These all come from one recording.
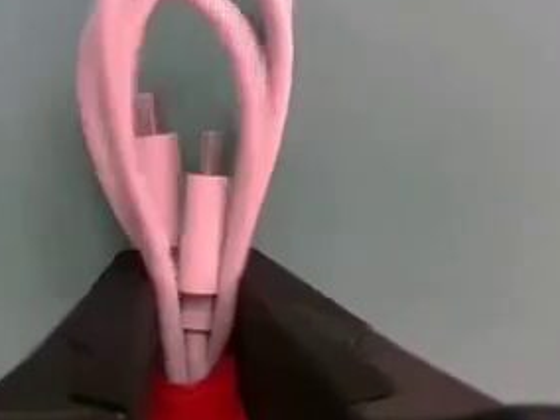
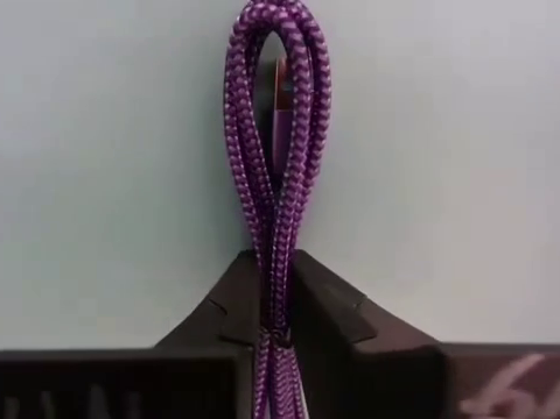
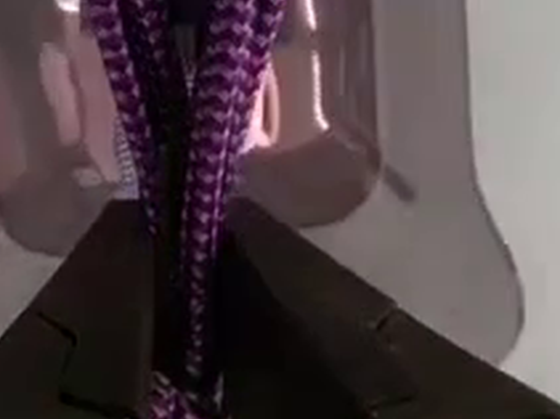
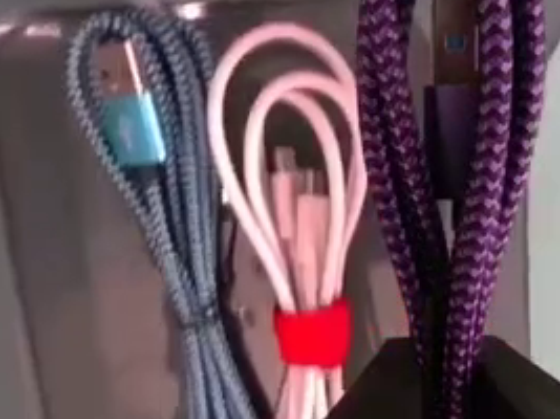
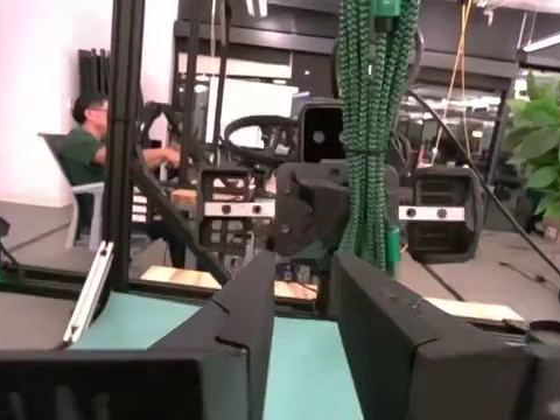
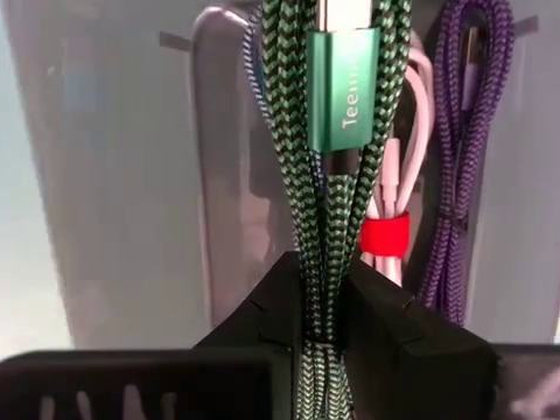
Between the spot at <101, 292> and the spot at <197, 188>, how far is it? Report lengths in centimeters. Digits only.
8.2
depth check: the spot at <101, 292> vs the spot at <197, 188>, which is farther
spot at <101, 292>
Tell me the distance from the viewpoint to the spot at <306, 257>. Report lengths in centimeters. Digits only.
8.5
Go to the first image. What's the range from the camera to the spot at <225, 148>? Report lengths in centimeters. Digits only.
10.9
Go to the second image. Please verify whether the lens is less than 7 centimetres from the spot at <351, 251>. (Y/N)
N.
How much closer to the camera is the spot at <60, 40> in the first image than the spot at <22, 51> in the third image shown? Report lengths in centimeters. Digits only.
14.8
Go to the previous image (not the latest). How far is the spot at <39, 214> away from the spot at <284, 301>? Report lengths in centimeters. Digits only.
368.6
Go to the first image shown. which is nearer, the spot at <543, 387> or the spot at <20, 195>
spot at <20, 195>
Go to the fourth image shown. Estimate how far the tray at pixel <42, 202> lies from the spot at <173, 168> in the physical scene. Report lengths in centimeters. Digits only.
3.8
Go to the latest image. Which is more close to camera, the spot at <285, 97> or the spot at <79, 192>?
spot at <285, 97>
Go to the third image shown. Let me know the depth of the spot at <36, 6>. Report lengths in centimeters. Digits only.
24.1
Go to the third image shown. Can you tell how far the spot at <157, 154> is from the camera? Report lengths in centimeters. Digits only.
9.4
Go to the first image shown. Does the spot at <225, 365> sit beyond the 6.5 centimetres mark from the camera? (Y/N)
Y.
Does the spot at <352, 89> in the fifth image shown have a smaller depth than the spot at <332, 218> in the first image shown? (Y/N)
N.
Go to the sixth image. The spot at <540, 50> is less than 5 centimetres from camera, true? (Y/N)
N.
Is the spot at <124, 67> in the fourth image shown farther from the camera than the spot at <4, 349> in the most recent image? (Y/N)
N.
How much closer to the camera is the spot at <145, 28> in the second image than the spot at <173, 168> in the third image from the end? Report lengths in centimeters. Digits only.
8.9
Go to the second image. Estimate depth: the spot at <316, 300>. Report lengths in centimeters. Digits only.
7.6
